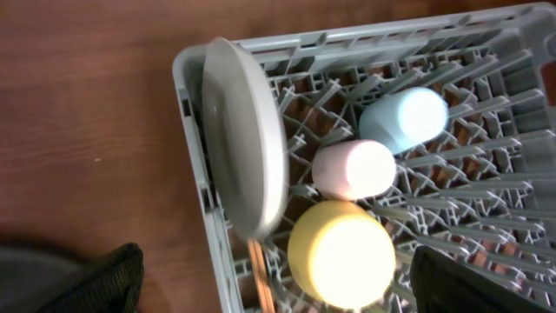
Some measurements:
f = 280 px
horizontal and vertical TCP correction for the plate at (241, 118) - Left by 1.0 in / up by 0.3 in.
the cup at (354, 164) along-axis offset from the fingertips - 7.3 in.
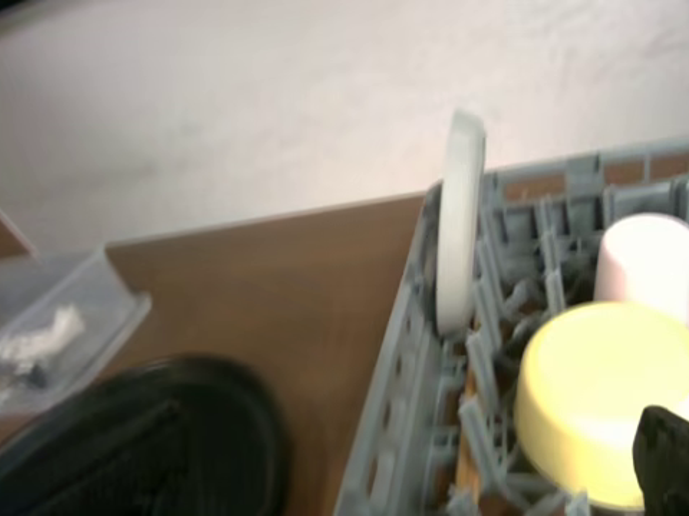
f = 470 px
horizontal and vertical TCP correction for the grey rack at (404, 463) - Left by 0.2 in / down by 6.4 in.
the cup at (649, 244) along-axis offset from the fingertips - 8.0 in.
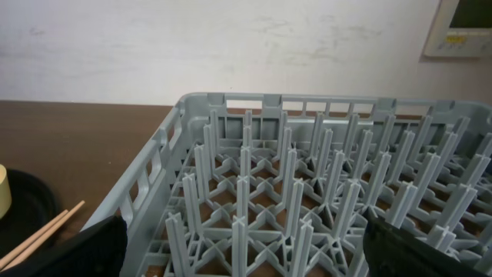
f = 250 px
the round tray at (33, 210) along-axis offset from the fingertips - 6.9 in.
